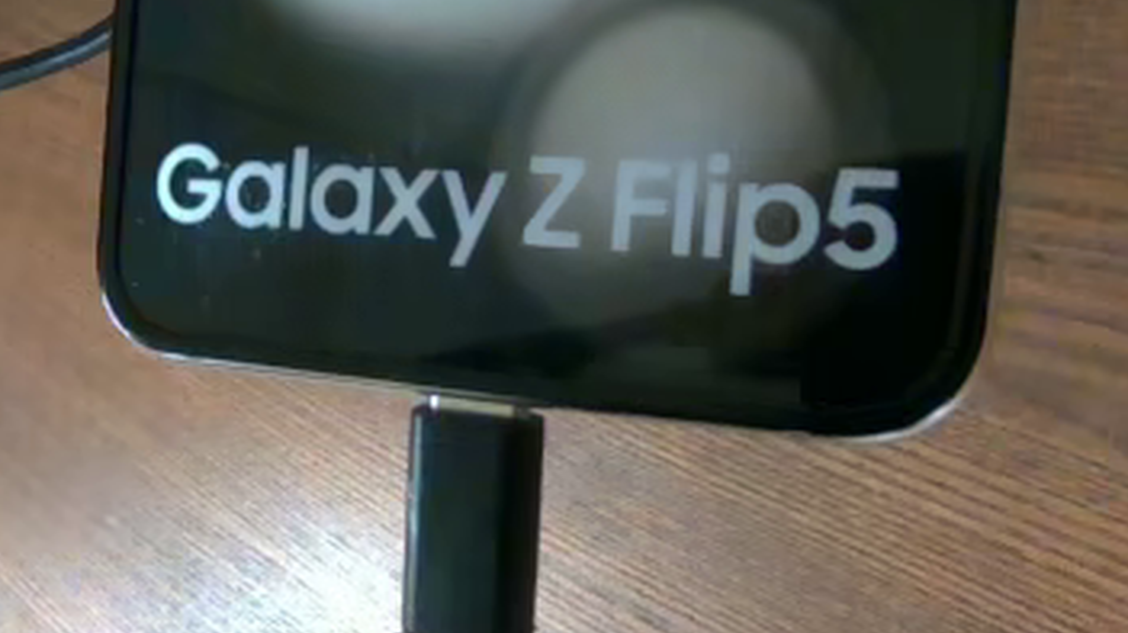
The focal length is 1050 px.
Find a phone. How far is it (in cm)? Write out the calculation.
Location: (567, 30)
Opposite edges: (120, 9), (1007, 90)
Size in the image = sqrt((1007 - 120)^2 + (90 - 9)^2) = 891 px
Physical size ≈ 7.1 cm
Distance from the camera = focal length * physical size / size in the image = 1050 * 7.1 / 891 = 8.4 cm
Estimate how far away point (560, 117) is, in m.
0.079
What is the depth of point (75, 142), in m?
0.378
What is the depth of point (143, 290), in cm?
9.1
